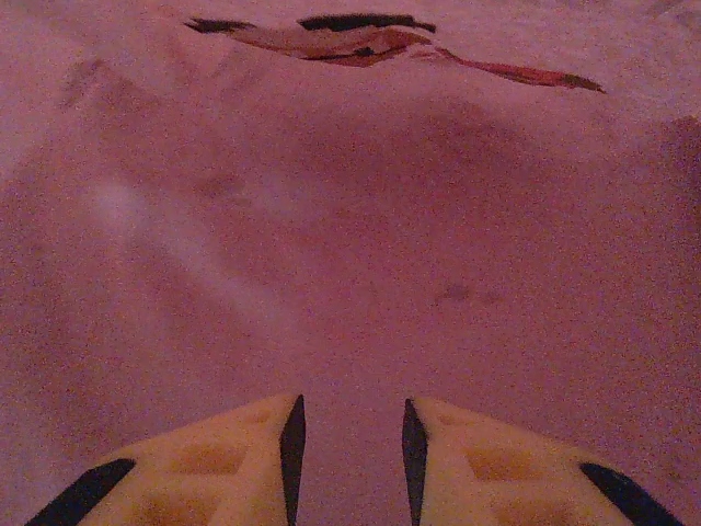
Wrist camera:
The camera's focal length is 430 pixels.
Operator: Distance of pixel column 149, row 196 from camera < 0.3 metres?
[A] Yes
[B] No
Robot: A
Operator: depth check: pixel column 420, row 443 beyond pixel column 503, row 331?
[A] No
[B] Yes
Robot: A
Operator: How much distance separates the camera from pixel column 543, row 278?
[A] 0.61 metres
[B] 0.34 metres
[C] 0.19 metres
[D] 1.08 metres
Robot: C
